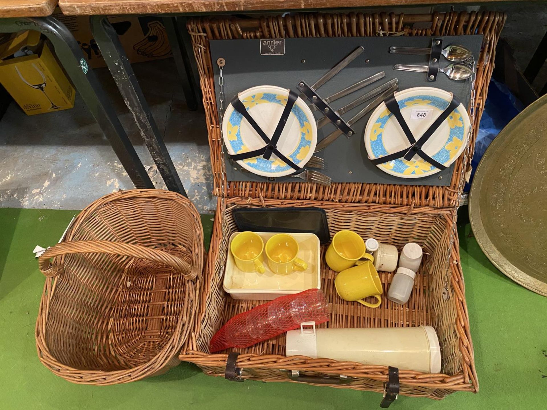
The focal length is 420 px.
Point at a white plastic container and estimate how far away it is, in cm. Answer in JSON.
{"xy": [370, 346], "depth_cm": 75.2}
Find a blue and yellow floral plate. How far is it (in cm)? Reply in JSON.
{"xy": [418, 124], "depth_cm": 74.3}
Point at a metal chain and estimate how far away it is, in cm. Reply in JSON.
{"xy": [460, 184], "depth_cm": 80.8}
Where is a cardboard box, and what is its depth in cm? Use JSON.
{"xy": [130, 35], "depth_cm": 141.8}
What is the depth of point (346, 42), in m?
0.693
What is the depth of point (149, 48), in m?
1.494
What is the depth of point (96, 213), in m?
0.881
